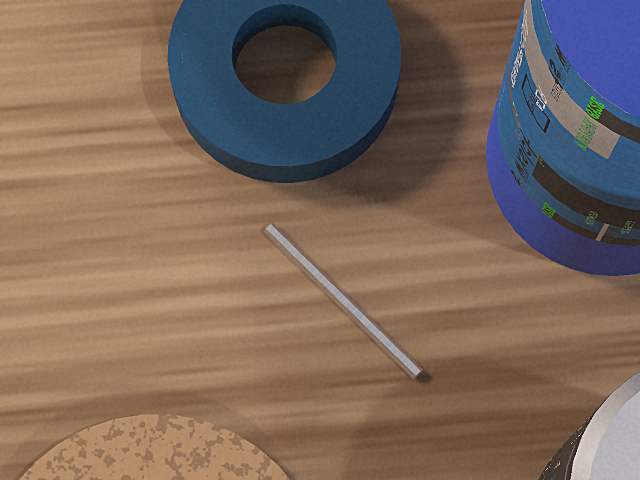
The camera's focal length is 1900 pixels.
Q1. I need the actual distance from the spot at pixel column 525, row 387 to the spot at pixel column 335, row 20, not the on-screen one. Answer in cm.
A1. 12.5 centimetres

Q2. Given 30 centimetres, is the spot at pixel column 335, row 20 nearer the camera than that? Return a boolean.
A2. False

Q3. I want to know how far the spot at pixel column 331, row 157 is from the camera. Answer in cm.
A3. 56.8 centimetres

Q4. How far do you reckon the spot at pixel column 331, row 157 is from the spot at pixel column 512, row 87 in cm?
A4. 8.0 centimetres

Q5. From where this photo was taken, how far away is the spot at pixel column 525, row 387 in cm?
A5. 57.0 centimetres

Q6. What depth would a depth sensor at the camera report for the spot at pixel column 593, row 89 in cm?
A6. 43.4 centimetres

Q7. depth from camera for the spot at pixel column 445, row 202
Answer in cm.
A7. 58.3 centimetres

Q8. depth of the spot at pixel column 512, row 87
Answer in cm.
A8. 50.6 centimetres

